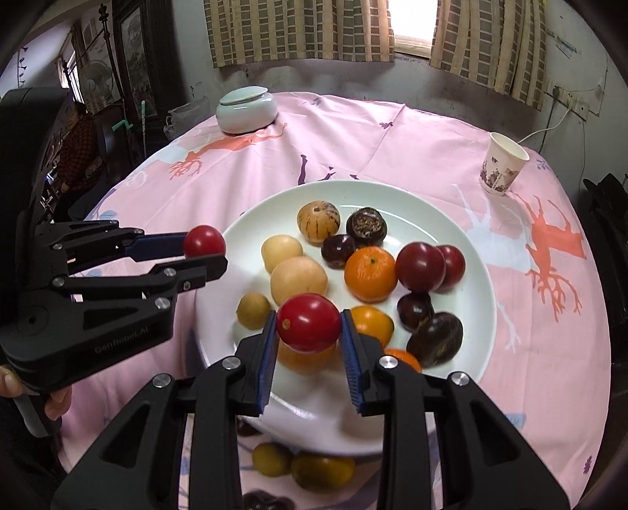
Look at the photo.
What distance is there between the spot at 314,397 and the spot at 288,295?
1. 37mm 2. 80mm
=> 2.
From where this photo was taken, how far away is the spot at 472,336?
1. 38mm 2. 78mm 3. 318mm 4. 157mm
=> 4.
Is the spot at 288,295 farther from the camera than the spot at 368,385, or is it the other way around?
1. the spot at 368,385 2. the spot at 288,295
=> 2.
